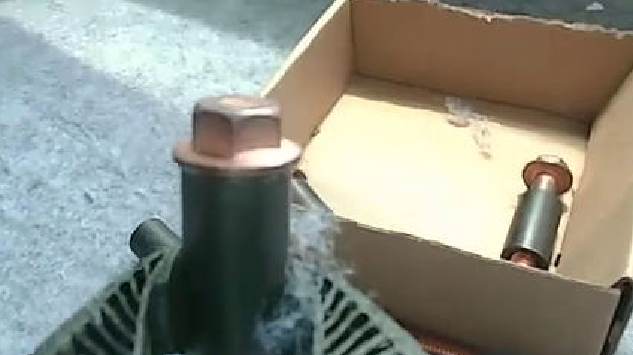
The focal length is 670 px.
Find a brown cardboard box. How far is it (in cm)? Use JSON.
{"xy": [415, 169], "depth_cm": 31.5}
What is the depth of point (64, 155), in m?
0.354
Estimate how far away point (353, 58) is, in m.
0.371
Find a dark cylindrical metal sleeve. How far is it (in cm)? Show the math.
Location: (229, 279)
Edges: (176, 266), (286, 273)
Apparent size = sqrt((286 - 176)^2 + (273 - 266)^2) = 110 px
Actual size ≈ 1.8 cm
Distance = focal length * actual size / apparent size = 670 * 1.8 / 110 = 11.0 cm
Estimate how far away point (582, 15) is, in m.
0.418
